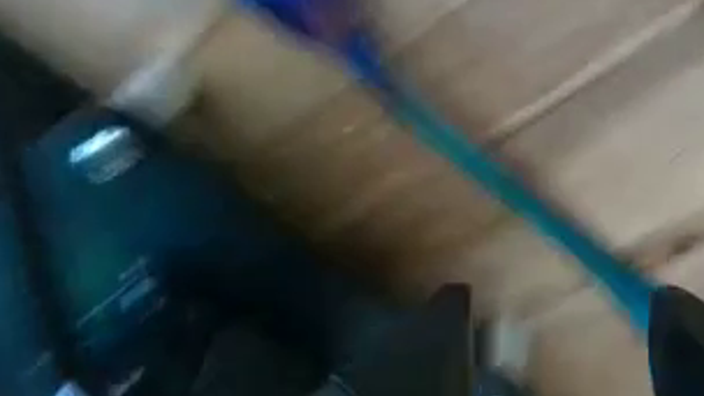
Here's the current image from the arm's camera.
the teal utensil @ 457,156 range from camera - 16.2 centimetres
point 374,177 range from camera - 17.4 centimetres
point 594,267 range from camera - 17.6 centimetres
